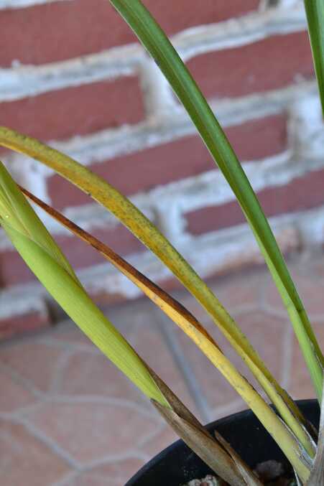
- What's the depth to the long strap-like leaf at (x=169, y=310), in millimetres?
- roughly 571 mm
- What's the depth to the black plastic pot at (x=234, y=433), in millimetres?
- roughly 629 mm
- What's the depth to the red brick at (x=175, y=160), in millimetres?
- roughly 969 mm
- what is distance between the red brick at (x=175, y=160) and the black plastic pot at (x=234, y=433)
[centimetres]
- roughly 38 cm
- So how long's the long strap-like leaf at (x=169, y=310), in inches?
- roughly 8 in
